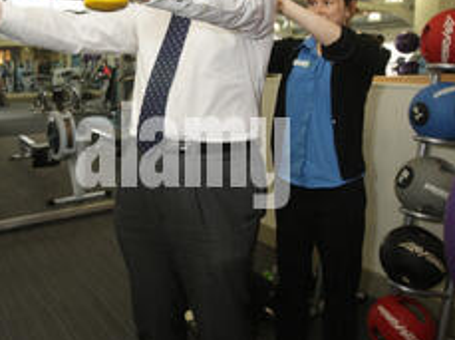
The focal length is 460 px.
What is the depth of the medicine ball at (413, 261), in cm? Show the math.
Edge pixels: (379, 257), (444, 257)
Actual size ≈ 25.5 cm
Size in the image = 444 - 379 = 65 px
Depth = focal length · actual size / size in the image = 460 · 25.5 / 65 = 180.5 cm
